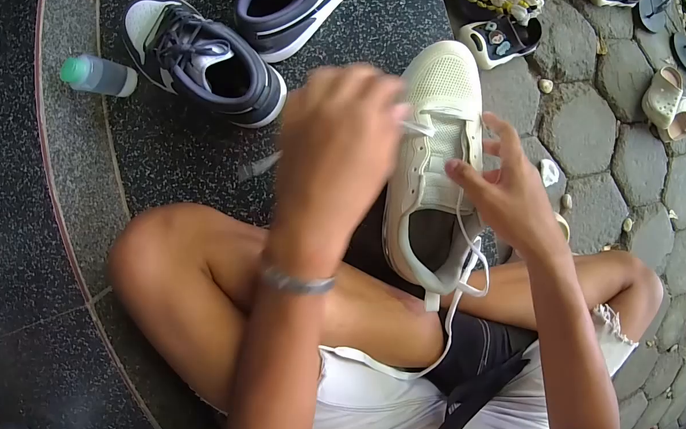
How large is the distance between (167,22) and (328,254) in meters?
0.349

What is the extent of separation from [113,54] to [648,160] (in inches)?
41.62

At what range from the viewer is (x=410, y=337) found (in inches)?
14.08

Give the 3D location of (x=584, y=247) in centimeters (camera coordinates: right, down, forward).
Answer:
(50.6, 5.9, 62.1)

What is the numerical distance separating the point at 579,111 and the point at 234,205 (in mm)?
649

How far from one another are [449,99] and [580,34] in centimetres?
47.2

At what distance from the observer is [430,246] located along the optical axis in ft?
1.344

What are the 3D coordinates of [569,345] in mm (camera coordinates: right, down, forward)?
(205, 116, 258)

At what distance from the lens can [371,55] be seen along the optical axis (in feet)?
1.384

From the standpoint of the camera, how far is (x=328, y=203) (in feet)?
0.779

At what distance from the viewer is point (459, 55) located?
361 millimetres

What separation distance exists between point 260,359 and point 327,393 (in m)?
0.102

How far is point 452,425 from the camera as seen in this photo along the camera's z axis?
313 millimetres

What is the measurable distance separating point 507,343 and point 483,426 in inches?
4.36

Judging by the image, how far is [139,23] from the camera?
0.359 m

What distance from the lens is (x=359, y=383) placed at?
1.121 feet

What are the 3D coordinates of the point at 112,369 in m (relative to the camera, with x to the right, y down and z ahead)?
(-0.278, 0.167, 0.321)

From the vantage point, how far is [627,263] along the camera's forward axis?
1.217ft
